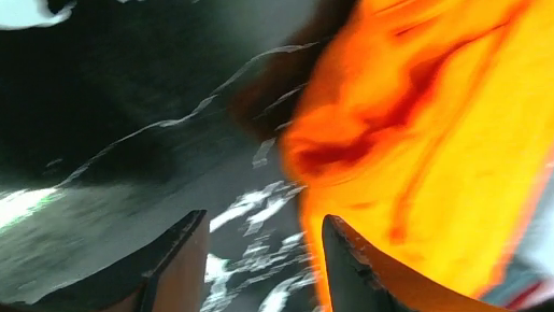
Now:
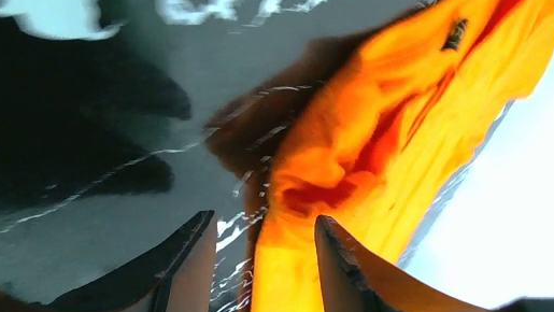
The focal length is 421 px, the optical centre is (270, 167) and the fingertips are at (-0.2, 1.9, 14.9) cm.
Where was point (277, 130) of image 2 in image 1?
[290, 93]
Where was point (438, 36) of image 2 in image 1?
out of view
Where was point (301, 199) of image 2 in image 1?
[318, 161]
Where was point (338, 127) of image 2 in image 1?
[344, 83]
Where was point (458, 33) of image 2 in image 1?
out of view
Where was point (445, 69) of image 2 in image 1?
[511, 4]
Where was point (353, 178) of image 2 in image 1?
[379, 133]
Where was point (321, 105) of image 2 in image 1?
[324, 62]
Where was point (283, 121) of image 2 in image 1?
[295, 83]
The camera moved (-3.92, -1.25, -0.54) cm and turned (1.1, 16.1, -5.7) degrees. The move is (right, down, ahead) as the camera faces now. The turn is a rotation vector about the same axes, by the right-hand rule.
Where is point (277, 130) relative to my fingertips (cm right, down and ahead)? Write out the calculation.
Match in image 1: (290, 93)
Lens distortion: small
Corrected for the turn = (290, 93) rotated by (-1.1, -16.1, 5.7) degrees = (177, 96)
Disparity in x = 177 - 277 = -100 px
Pixels from centre = 177 - 270 = -93 px
Depth = (focal length × move right - pixels from centre × move ahead) / disparity = (421 × (-3.92) - (-93) × (-0.54)) / (-100) = (-1650.32 - 50.22) / (-100) = -1700.54 / (-100) = 17.0 cm
Right of the camera = (x - centre x) × depth / focal length = (277 - 270) × 17.0 / 421 = 0.3 cm
Down from the camera = (y - centre y) × depth / focal length = (130 - 167) × 17.0 / 421 = -1.5 cm
Offset = (right, down, depth) - fingertips = (0.3, -1.5, 17.0) - (-0.2, 1.9, 14.9) = (0.5, -3.4, 2.1) cm
Would the fingertips close on that exact spot? no
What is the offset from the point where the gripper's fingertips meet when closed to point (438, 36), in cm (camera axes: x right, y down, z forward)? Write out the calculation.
Match in image 1: out of view, so can't triangulate
Depth ≈ 20.2 cm
Right of the camera = (x - centre x) × depth / focal length = (438 - 270) × 20.2 / 421 = 8.1 cm
Down from the camera = (y - centre y) × depth / focal length = (36 - 167) × 20.2 / 421 = -6.3 cm
Offset = (right, down, depth) - fingertips = (8.1, -6.3, 20.2) - (-0.2, 1.9, 14.9) = (8.3, -8.2, 5.3) cm
Would the fingertips close on that exact spot? no
